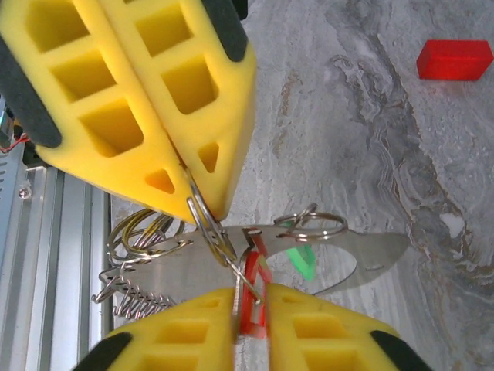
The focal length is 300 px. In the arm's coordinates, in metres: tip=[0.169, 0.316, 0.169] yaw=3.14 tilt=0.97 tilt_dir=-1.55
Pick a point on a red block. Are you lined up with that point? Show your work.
Red block: at (444, 59)
Where the gripper would land if lowered straight down: (260, 336)
Offset right in the picture ≈ 0.202 m
Offset up in the picture ≈ 0.247 m
Picture right, in the arm's axes = (cos(yaw), sin(yaw)) = (cos(3.14), sin(3.14)) = (-1.000, 0.002)
Picture up, in the arm's axes = (-sin(yaw), cos(yaw)) = (-0.002, -1.000)
Move = offset right × picture right + offset up × picture up = 0.202 × (-1.000, 0.002) + 0.247 × (-0.002, -1.000) = (-0.202, -0.247) m
Goal = tip + move = (0.169, 0.316) + (-0.202, -0.247) = (-0.033, 0.069) m
Distance to move = √((-0.202)² + (-0.247)²) = 0.319 m
Lined up (within 0.02 m)? 0.319 ≥ 0.02, so no
